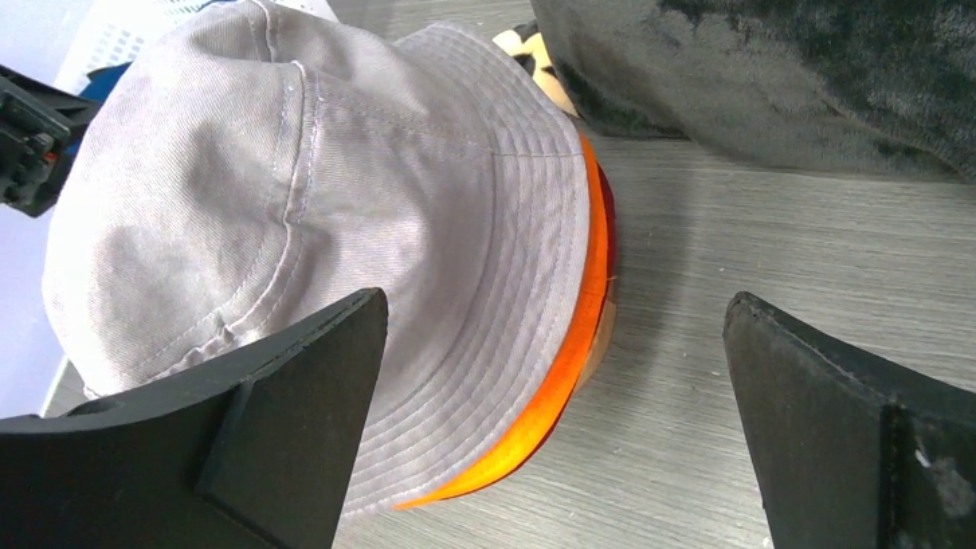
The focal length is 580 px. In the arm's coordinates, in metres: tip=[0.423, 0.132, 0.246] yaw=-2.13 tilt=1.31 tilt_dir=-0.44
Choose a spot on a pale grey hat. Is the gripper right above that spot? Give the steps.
Pale grey hat: at (314, 163)
Going straight down, the gripper lands at: (714, 406)
Offset right in the image ≈ -0.071 m
Offset up in the image ≈ 0.048 m
Image right, in the arm's axes = (cos(yaw), sin(yaw)) = (cos(-2.13), sin(-2.13)) = (-0.531, -0.848)
Image up, in the arm's axes = (-sin(yaw), cos(yaw)) = (0.848, -0.531)
Move = offset right × image right + offset up × image up = -0.071 × (-0.531, -0.848) + 0.048 × (0.848, -0.531) = (0.078, 0.035) m
New position = tip + move = (0.423, 0.132) + (0.078, 0.035) = (0.501, 0.167) m
Length of the move = √(0.078² + 0.035²) = 0.085 m
Lined up (within 0.02 m)? 0.085 ≥ 0.02, so no
